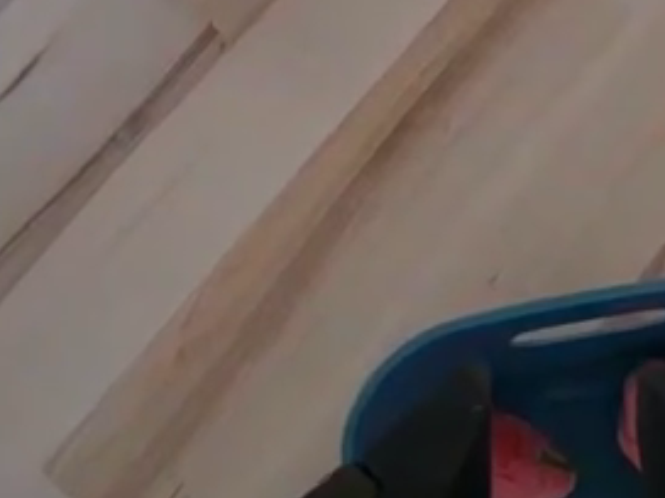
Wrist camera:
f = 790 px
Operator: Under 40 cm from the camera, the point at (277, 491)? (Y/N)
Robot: Y
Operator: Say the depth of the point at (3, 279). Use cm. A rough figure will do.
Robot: Roughly 25 cm from the viewpoint.
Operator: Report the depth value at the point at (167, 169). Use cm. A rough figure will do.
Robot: Around 24 cm.
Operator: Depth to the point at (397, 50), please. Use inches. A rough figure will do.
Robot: It's roughly 9 in from the lens.
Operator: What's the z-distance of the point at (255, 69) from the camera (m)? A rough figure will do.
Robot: 0.24 m from the camera.
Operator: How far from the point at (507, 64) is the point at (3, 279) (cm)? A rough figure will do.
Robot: Looks like 16 cm.
